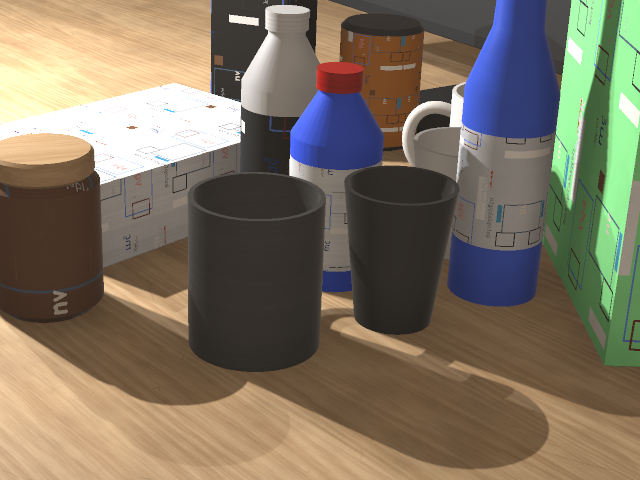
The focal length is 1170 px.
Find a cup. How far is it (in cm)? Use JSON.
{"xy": [397, 244], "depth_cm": 68.8}
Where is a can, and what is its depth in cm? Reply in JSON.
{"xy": [386, 67], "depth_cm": 101.3}
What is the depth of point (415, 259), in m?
0.694
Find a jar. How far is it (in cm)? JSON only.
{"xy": [49, 228], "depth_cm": 68.6}
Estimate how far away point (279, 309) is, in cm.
65.8
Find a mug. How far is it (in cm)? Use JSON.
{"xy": [255, 270], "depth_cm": 64.5}
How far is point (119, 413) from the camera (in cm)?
62.3
